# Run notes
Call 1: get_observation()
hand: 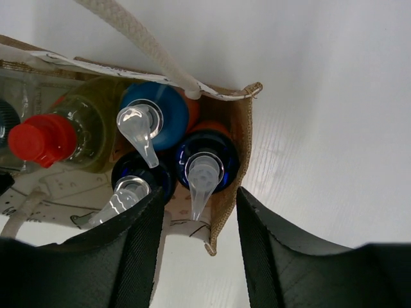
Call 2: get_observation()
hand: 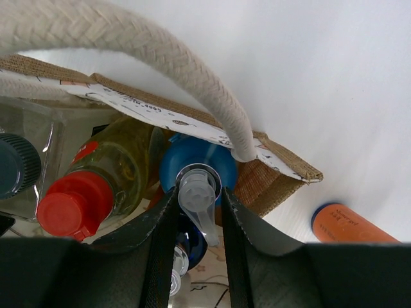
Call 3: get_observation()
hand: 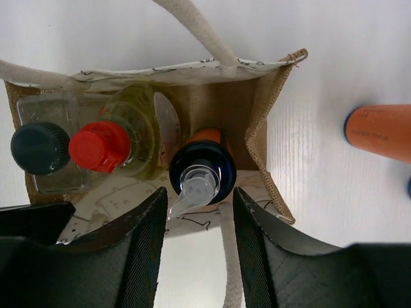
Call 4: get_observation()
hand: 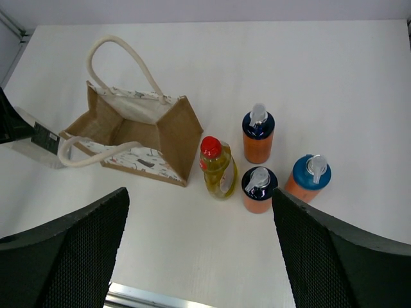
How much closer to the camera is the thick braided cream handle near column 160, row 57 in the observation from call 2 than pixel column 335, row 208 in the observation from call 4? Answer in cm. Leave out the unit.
42.9
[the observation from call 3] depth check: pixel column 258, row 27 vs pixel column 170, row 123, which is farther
pixel column 258, row 27
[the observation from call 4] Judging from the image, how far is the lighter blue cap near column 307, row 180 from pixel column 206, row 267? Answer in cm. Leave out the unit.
26.1
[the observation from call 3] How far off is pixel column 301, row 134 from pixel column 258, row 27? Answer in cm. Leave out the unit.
14.4
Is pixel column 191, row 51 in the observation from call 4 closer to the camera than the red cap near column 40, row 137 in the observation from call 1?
nope
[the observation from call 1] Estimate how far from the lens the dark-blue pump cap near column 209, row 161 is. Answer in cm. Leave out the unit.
17.4
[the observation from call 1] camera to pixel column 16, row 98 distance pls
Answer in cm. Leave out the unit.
17.4
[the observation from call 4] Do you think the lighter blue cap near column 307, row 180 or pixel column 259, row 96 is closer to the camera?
lighter blue cap near column 307, row 180
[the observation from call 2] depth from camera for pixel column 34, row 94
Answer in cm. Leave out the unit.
12.4
